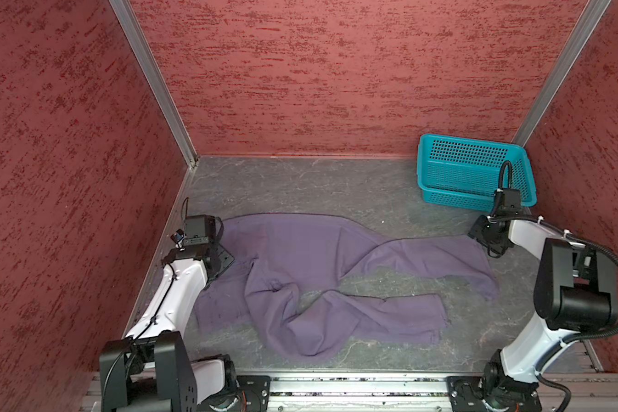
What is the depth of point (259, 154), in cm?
126.3
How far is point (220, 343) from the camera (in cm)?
82.9
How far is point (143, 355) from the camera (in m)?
0.44
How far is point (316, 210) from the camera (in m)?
1.09
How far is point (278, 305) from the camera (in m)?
0.82
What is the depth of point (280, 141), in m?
1.22
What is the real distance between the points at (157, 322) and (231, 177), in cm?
77.6
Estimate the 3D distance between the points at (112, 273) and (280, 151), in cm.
65.4
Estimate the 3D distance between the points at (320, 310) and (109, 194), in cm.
59.6
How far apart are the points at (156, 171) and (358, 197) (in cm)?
65.0
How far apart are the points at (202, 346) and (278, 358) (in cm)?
19.7
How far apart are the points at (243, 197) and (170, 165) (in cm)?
27.7
